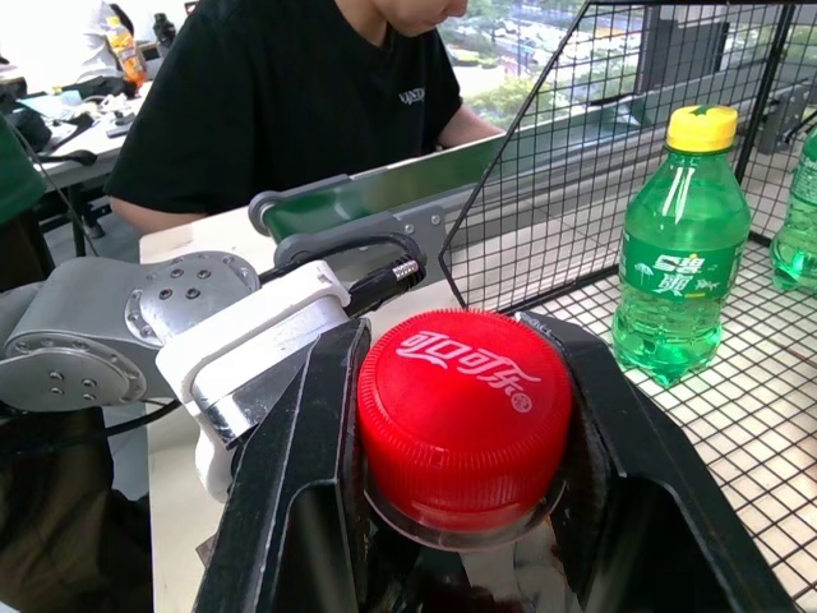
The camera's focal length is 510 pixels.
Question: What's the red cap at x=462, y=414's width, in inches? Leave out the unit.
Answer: 1.1

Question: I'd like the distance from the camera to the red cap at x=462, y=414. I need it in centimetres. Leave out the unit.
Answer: 6.6

